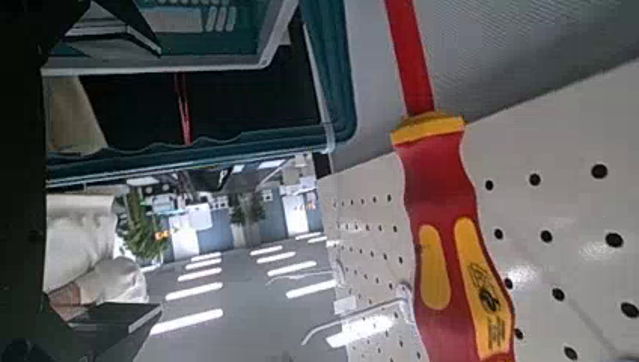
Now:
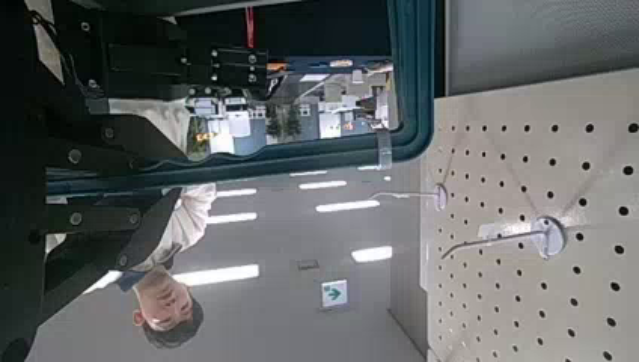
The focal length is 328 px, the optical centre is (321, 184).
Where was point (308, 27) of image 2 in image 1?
[246, 122]
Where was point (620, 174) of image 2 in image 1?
hidden
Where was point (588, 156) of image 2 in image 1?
hidden
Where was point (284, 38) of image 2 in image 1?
[223, 134]
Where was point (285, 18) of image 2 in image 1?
[223, 116]
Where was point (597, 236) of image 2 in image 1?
hidden
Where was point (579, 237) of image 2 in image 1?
hidden
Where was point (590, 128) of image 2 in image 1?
hidden
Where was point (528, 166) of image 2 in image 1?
[384, 235]
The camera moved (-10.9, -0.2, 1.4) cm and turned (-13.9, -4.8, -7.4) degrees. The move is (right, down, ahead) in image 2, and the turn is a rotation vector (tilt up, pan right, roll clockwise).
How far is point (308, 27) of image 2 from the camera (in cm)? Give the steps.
Match in image 1: (246, 122)
Lens distortion: small
With the camera's turn undone = (246, 122) rotated by (13.9, 4.8, 7.4) degrees = (284, 27)
Shift in x = 284 - 308 = -24 px
Pixels from centre = 284 - 321 = -37 px
Depth = (focal length * move right - pixels from centre * move ahead) / shift = (328 * (-10.9) - (-37) * 1.4) / (-24) = (-3575.2 - (-51.8)) / (-24) = -3523.4 / (-24) = 146.8 cm
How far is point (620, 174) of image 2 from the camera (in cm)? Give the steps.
Match in image 1: hidden, so can't triangulate
Depth by eye: about 22.9 cm
